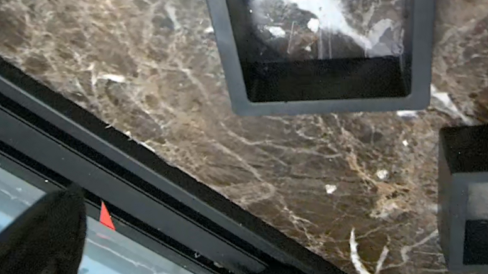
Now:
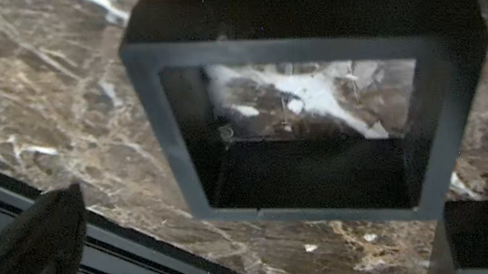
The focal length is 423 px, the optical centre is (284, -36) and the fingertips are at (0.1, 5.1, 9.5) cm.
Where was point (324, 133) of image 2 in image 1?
[336, 51]
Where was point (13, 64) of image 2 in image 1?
out of view
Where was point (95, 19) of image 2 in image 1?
out of view
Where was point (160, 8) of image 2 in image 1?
out of view
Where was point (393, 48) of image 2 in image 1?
out of view
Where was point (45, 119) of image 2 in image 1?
[120, 45]
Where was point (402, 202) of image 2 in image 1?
[399, 92]
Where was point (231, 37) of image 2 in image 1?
out of view
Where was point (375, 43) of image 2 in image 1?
out of view
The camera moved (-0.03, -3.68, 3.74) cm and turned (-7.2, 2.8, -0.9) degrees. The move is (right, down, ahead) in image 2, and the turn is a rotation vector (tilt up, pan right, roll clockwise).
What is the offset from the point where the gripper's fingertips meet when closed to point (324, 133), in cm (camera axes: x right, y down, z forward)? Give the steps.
Match in image 1: (336, 51)
Lens distortion: small
Corrected for the turn = (336, 51) rotated by (7.2, -2.8, 0.9) degrees = (313, -3)
Shift in y = -3 − 133 = -136 px
Pixels from centre = -3 − (-36) = 33 px
Depth = (focal length × move down − pixels from centre × move ahead) ÷ shift = (423 × (-3.68) − 33 × 3.74) ÷ (-136) = (-1556.64 − 123.42) ÷ (-136) = -1680.06 ÷ (-136) = 12.4 cm
Right of the camera ≈ 1.2 cm
Down from the camera ≈ 4.6 cm
Offset = (right, down, depth) − fingertips = (1.2, 4.6, 12.4) − (0.1, 5.1, 9.5) = (1.1, -0.5, 2.9) cm
If I closed now, would that point be between the fingertips? no
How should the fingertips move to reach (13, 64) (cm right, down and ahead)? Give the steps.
Match in image 1: out of view, so can't triangulate
Depth ≈ 11.6 cm
Right of the camera ≈ -7.4 cm
Down from the camera ≈ 2.5 cm
Offset = (right, down, depth) − fingertips = (-7.4, 2.5, 11.6) − (0.1, 5.1, 9.5) = (-7.5, -2.6, 2.1) cm
If I closed now, would that point be between the fingertips? no
